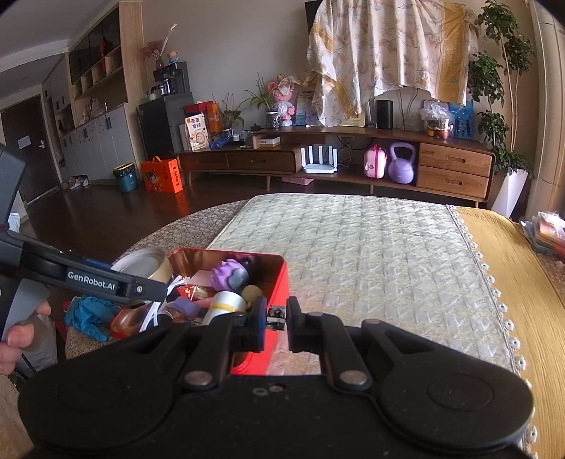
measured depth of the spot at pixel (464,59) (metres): 1.031
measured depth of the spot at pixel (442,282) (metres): 0.349
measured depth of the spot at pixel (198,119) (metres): 2.088
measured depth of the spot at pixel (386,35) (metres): 1.227
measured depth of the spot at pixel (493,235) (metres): 0.435
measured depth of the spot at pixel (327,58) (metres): 1.438
